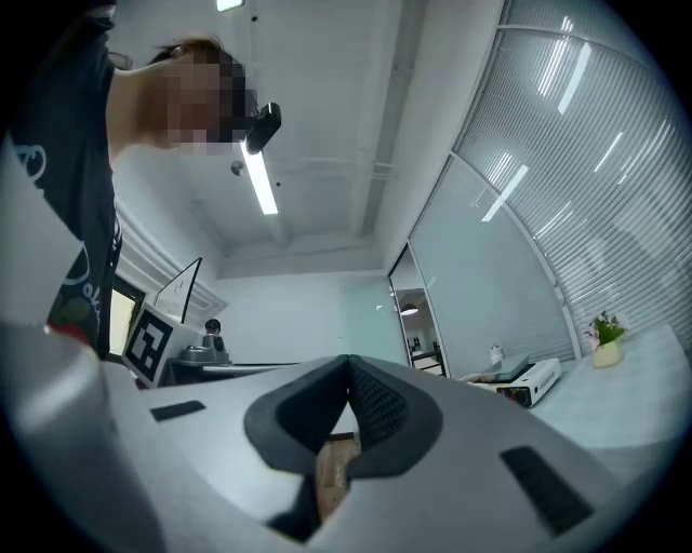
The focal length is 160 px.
How far into the scene is the spot at pixel (x=214, y=314), counting from the camera? (Unit: centimeters) Round it. Answer in JSON.
=> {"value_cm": 238}
Is the spot at pixel (x=474, y=294) located more distant from the camera compared to the spot at pixel (x=444, y=363)? Answer in JSON.
=> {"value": false}
Which one is more distant from the lens: the spot at pixel (x=411, y=159) or the spot at pixel (x=386, y=341)? Answer in JSON.
=> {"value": "spot at pixel (x=386, y=341)"}
Tell me the distance from the viewpoint to the spot at pixel (x=216, y=210). (Unit: centimeters) Round it. Answer in JSON.
=> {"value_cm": 226}
depth of the spot at pixel (x=349, y=331)
(Unit: centimeters) Round it. Answer in JSON.
=> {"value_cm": 238}
Kindly provide the distance between the spot at pixel (x=411, y=159) and the spot at pixel (x=216, y=210). (Unit: centimeters) Round it. Answer in JSON.
=> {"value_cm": 310}
